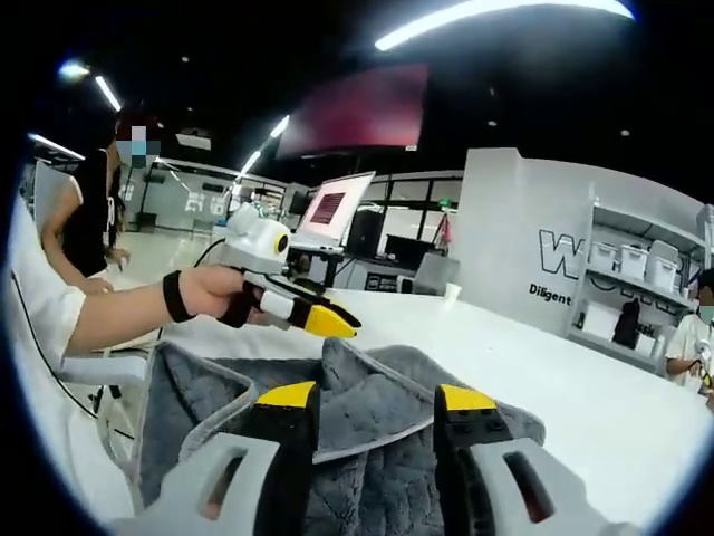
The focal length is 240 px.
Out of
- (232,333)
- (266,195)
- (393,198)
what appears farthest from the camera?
(266,195)

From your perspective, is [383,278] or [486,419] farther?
[383,278]

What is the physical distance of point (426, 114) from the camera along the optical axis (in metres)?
0.494

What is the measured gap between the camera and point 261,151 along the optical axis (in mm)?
4179

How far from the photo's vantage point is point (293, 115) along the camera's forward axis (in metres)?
0.747

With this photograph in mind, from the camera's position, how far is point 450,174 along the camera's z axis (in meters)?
3.624

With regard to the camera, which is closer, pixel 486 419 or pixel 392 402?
pixel 486 419

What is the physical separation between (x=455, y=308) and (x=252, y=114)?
13.151ft

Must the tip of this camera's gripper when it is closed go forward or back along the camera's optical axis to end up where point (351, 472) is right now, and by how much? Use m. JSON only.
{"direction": "back", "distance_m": 0.036}

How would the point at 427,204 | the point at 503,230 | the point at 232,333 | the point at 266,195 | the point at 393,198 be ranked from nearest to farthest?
1. the point at 232,333
2. the point at 503,230
3. the point at 427,204
4. the point at 393,198
5. the point at 266,195

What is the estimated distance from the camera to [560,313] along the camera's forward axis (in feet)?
6.202

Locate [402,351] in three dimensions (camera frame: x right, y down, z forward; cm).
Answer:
(4.3, 9.5, 29.9)

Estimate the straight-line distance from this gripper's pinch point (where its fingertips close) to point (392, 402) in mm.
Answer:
66

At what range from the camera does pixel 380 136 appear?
549 millimetres

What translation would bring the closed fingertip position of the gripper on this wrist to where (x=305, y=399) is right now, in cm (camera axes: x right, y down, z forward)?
(-3.9, -0.5, -4.0)

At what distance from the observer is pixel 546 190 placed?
79.56 inches

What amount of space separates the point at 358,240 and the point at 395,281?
2.533ft

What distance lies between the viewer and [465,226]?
2.733 m

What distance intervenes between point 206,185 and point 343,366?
6.715m

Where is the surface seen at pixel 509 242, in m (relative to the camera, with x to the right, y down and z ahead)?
(1.611, -0.422, 2.361)

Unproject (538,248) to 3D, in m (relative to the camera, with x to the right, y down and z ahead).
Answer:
(1.880, -0.345, 2.125)

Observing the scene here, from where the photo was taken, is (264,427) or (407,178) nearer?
(264,427)

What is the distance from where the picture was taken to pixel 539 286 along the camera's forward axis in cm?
210.4

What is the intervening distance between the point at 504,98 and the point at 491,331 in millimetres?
2315

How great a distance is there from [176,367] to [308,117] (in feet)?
2.886

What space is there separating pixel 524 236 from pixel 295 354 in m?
2.762

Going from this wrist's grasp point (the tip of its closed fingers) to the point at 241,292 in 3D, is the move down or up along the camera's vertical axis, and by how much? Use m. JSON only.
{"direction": "up", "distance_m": 0.042}
